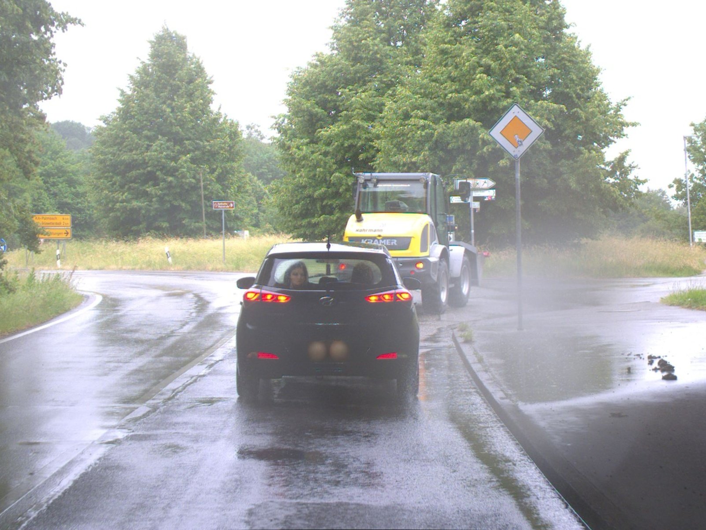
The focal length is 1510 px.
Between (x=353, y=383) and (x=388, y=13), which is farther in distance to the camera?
(x=388, y=13)

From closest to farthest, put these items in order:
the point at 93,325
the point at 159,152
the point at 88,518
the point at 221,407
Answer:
the point at 88,518 → the point at 221,407 → the point at 93,325 → the point at 159,152

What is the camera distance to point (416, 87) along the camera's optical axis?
171 feet

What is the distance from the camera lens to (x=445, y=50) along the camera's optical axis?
53692 millimetres

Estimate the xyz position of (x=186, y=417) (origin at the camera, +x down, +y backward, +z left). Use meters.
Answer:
(1.29, -12.90, 1.42)

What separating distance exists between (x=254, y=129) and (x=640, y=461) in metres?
70.4

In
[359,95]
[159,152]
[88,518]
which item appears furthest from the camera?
[159,152]

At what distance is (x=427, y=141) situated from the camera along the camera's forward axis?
5144cm

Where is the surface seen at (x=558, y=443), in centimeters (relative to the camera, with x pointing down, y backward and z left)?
(123, -1053, -143)

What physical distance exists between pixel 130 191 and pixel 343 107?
1837 centimetres

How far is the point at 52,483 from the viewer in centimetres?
937

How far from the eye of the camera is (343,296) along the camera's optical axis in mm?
13474

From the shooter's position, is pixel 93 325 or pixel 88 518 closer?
pixel 88 518

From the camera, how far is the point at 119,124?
7900 centimetres

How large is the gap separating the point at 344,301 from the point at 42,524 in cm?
583

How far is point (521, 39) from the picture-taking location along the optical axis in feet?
167

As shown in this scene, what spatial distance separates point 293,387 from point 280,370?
0.20 m

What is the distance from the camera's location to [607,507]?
804 centimetres

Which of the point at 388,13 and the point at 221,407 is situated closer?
the point at 221,407

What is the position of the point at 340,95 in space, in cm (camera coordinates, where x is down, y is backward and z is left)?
(-682, -6129, 49)

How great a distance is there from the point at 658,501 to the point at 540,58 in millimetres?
43675

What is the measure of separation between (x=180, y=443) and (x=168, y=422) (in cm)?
107

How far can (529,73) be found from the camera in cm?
5043
